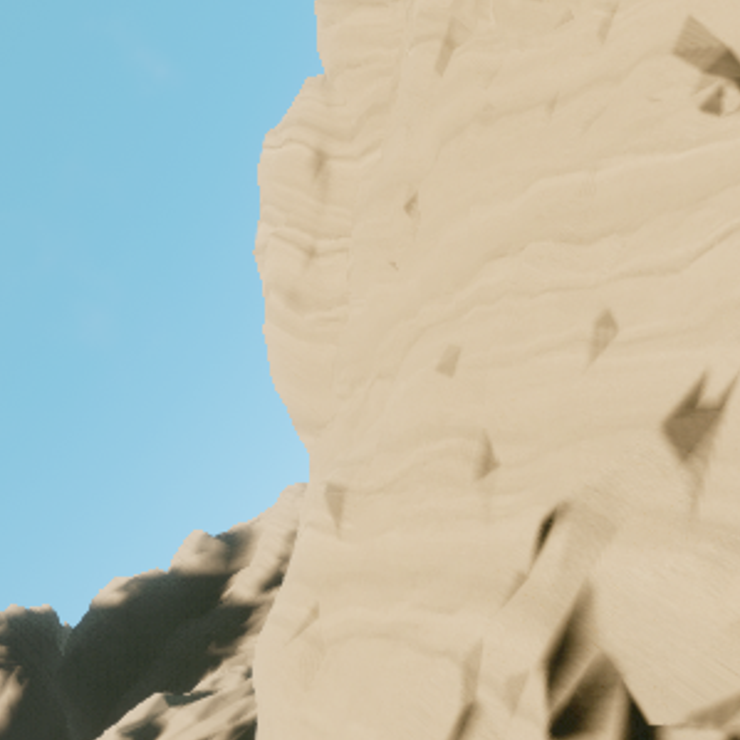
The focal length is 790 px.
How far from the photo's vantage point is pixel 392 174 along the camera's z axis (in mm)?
19925

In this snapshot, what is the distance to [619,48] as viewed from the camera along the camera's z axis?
14.7m

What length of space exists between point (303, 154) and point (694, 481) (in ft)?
60.3

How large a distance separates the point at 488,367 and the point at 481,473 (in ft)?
6.43

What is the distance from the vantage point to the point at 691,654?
9.50 m

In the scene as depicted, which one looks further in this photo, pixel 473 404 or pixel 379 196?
pixel 379 196

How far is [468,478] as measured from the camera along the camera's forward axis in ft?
40.1

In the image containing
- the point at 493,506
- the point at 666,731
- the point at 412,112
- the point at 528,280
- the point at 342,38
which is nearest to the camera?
the point at 666,731

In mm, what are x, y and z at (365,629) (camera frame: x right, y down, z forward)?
(-191, 3740, 12378)

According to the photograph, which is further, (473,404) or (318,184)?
(318,184)

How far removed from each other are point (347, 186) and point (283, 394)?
678 cm

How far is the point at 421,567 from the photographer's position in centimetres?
1189

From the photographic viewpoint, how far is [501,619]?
1036 cm

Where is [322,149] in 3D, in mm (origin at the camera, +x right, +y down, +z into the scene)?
(-1615, -7258, 25132)

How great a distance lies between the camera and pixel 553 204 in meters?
14.0

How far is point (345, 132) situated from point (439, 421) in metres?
14.3

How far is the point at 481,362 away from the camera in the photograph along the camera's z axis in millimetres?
13569

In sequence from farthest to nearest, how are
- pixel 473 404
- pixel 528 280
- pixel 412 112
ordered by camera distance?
pixel 412 112 → pixel 528 280 → pixel 473 404

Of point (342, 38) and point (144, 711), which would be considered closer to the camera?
point (342, 38)

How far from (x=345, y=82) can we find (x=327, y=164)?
262 centimetres

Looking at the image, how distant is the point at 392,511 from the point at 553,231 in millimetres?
5354

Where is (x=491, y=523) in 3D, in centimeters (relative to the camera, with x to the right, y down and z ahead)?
(151, 196, 1132)

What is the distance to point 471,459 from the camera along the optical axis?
40.6 feet
